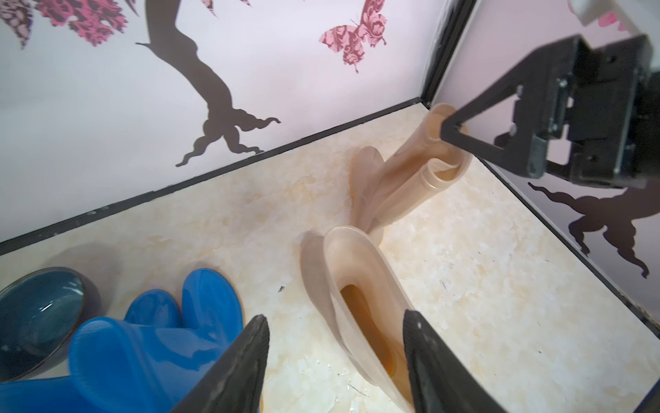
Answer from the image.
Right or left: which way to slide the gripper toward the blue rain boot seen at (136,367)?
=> Left!
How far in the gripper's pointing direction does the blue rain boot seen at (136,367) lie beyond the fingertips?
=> Around 2cm forward.
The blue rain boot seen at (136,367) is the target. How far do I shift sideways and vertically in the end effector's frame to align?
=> It's 12cm left and 6cm down.
